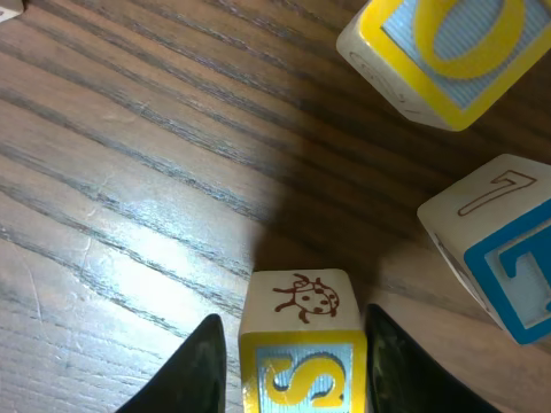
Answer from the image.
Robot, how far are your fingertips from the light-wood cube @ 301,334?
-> 13 mm
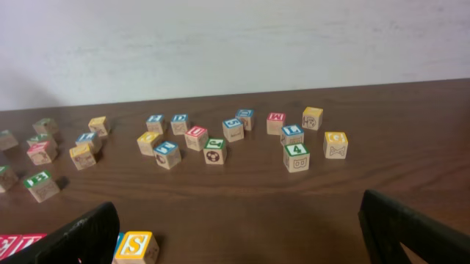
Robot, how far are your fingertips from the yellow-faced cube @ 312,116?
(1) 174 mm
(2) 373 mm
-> 2
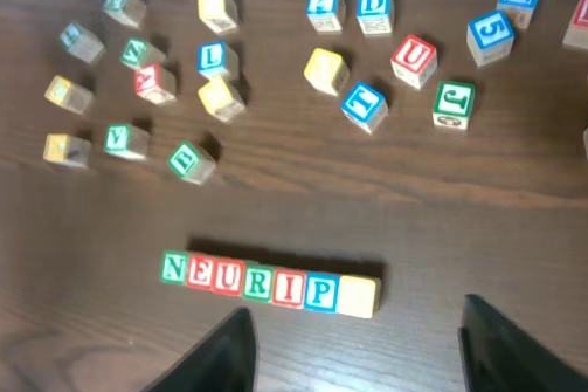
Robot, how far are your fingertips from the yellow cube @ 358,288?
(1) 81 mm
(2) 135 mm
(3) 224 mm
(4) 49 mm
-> 3
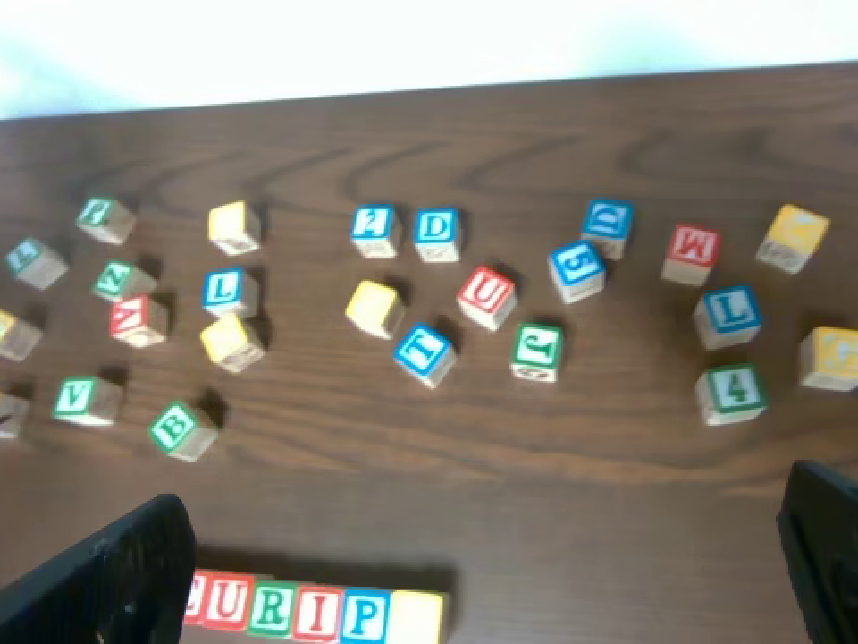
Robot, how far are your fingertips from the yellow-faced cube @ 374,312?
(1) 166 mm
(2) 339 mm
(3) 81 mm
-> 2
